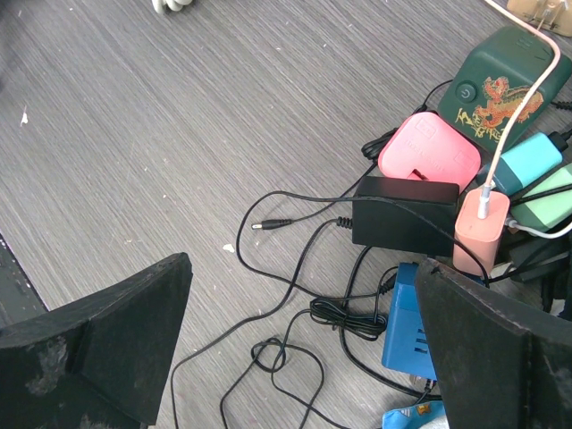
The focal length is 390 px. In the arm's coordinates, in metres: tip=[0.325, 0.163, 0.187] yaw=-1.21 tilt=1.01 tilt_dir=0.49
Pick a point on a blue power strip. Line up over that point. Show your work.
Blue power strip: at (407, 357)
Where the gripper would land: (349, 266)
Error right in the picture ≈ 0.043 m
Error up in the picture ≈ -0.059 m
Picture right, in the arm's axes = (cos(yaw), sin(yaw)) = (cos(-1.21), sin(-1.21)) = (0.353, -0.936)
Picture up, in the arm's axes = (-sin(yaw), cos(yaw)) = (0.936, 0.353)
Move = error right × picture right + error up × picture up = 0.043 × (0.353, -0.936) + (-0.059) × (0.936, 0.353) = (-0.040, -0.061) m
Target = tip + move = (0.325, 0.163) + (-0.040, -0.061) = (0.285, 0.102) m
Distance to move = √((-0.040)² + (-0.061)²) = 0.073 m
Lined up to begin with (within 0.02 m)? 0.073 ≥ 0.02, so no
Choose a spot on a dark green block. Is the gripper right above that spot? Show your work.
Dark green block: at (507, 62)
Where the gripper would land: (349, 266)
Error right in the picture ≈ 0.106 m
Error up in the picture ≈ 0.120 m
Picture right, in the arm's axes = (cos(yaw), sin(yaw)) = (cos(-1.21), sin(-1.21)) = (0.353, -0.936)
Picture up, in the arm's axes = (-sin(yaw), cos(yaw)) = (0.936, 0.353)
Move = error right × picture right + error up × picture up = 0.106 × (0.353, -0.936) + 0.120 × (0.936, 0.353) = (0.150, -0.057) m
Target = tip + move = (0.325, 0.163) + (0.150, -0.057) = (0.475, 0.106) m
Distance to move = √(0.150² + (-0.057)²) = 0.160 m
Lined up (within 0.02 m)? 0.160 ≥ 0.02, so no
